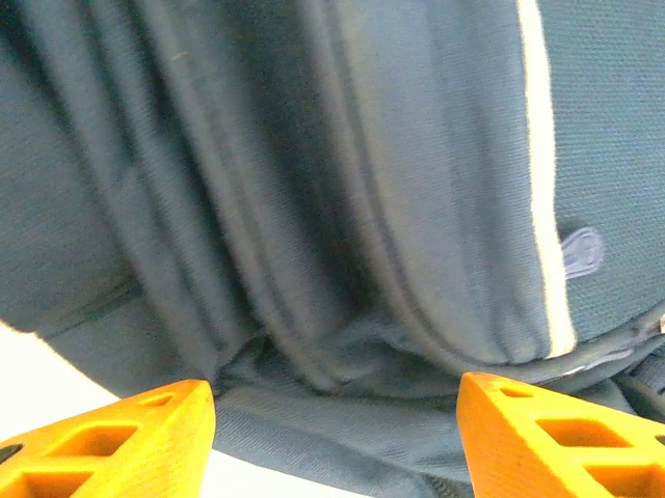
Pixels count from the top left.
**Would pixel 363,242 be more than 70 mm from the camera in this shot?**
Yep

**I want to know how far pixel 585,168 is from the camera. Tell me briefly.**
Roughly 121 mm from the viewpoint.

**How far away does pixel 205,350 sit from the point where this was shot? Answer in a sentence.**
The depth is 105 mm.

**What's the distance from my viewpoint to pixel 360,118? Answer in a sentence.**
Its depth is about 85 mm.

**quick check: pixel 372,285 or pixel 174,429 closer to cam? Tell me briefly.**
Should be pixel 174,429.

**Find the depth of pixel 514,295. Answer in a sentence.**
It's 112 mm away.

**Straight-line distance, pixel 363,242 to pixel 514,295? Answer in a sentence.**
My estimate is 48 mm.

